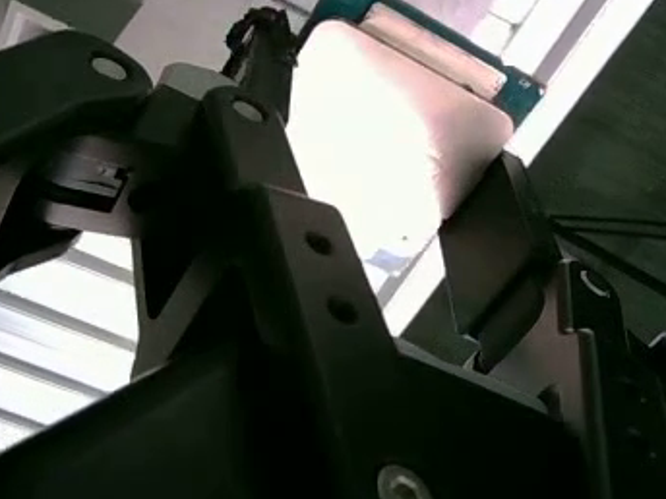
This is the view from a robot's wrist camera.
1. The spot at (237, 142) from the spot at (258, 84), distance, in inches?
They're about 1.0 in apart.
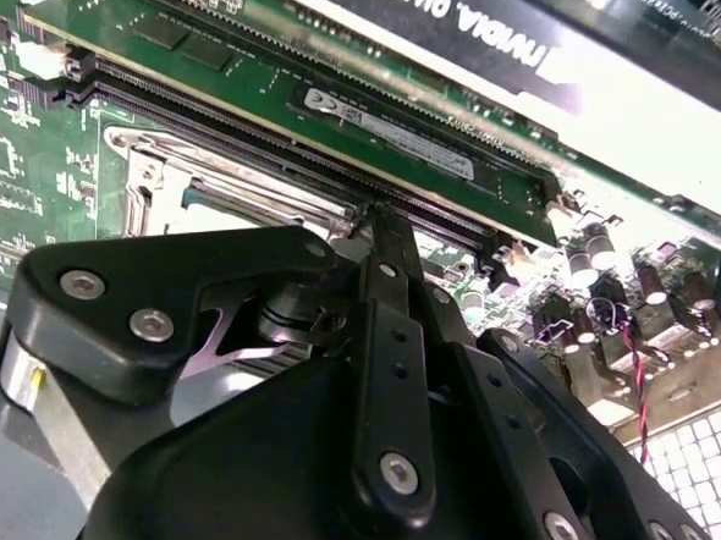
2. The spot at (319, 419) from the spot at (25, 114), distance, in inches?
They're about 6.0 in apart.
